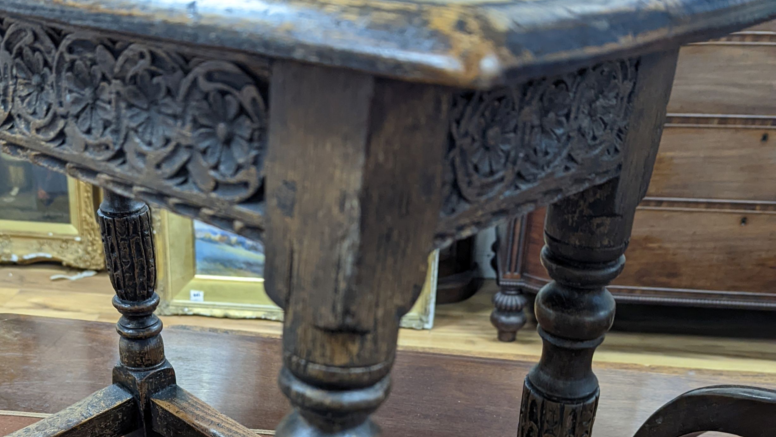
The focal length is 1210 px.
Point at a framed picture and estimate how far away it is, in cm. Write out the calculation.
Position in the image: (233, 274)
Edges: (158, 259), (433, 312)
Span in the image = √((433 − 158)² + (312 − 259)²) = 280 px
Physical span ≈ 42.2 cm
Depth = focal length × physical span / span in the image = 1210 × 42.2 / 280 = 182.4 cm
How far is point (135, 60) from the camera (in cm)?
64.7
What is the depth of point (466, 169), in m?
0.62
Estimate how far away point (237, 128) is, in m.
0.62
